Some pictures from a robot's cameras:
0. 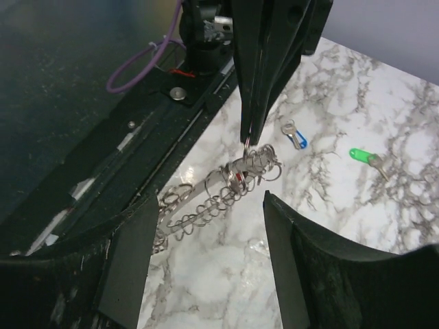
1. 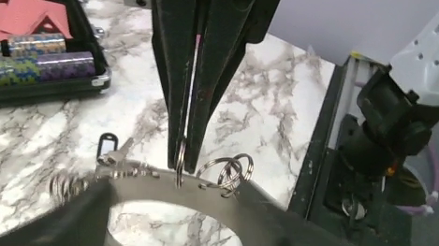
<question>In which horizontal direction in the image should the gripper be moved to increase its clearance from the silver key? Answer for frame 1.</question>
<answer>right</answer>
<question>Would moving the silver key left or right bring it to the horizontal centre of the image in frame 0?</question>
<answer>left</answer>
